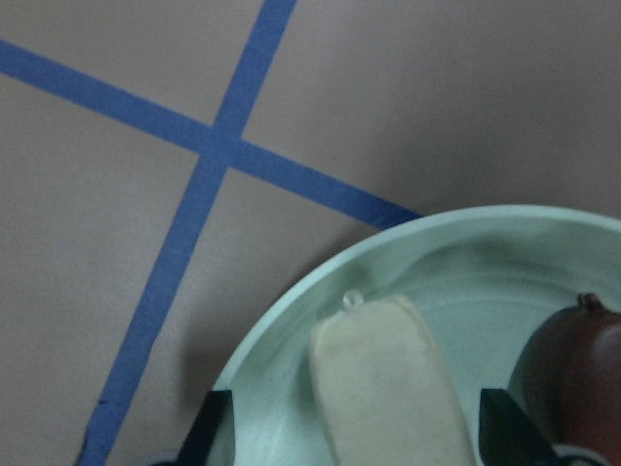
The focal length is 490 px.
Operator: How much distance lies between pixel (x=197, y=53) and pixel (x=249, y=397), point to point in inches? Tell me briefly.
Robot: It's about 4.4 inches.
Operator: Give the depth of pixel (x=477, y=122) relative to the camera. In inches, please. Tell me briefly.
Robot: I'd say 6.6 inches.
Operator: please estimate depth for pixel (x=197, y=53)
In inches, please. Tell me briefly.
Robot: I'd say 6.3 inches.
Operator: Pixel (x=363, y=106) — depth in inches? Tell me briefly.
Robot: Maybe 6.5 inches.
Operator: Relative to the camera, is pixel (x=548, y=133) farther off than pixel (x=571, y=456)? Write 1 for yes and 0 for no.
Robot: 1
